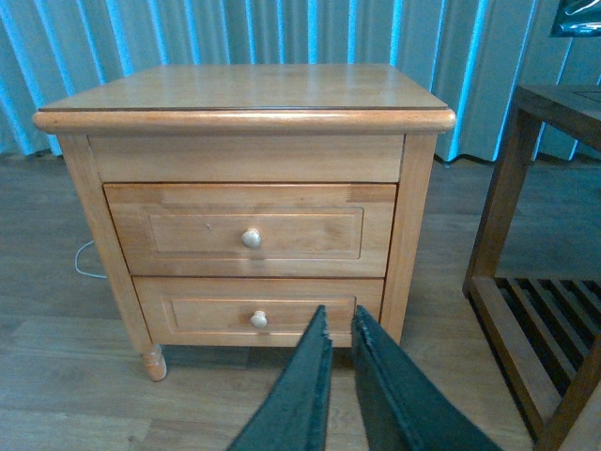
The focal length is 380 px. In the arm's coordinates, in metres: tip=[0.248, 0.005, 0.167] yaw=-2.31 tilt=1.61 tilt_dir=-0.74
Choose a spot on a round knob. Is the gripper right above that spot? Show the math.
Round knob: pixel (251, 239)
Spot straight below the gripper: below the image
Error right in the image ≈ -0.080 m
Error up in the image ≈ 0.346 m
Image right, in the arm's axes = (cos(yaw), sin(yaw)) = (cos(-2.31), sin(-2.31)) = (-0.674, -0.739)
Image up, in the arm's axes = (-sin(yaw), cos(yaw)) = (0.739, -0.674)
Move = error right × image right + error up × image up = -0.080 × (-0.674, -0.739) + 0.346 × (0.739, -0.674) = (0.310, -0.174) m
Target = tip + move = (0.248, 0.005) + (0.310, -0.174) = (0.558, -0.169) m
Length of the move = √(0.310² + (-0.174)²) = 0.355 m
Lined up (within 0.02 m)? 0.355 ≥ 0.02, so no
